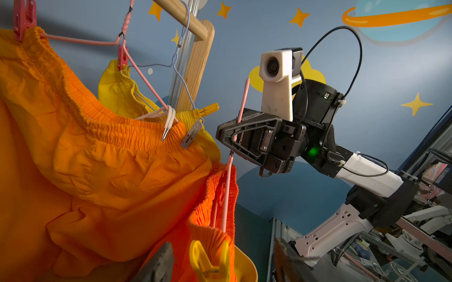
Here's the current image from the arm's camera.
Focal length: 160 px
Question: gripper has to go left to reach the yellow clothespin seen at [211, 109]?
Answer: Yes

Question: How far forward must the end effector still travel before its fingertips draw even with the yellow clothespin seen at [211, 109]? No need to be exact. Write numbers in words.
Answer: Twenty-seven centimetres

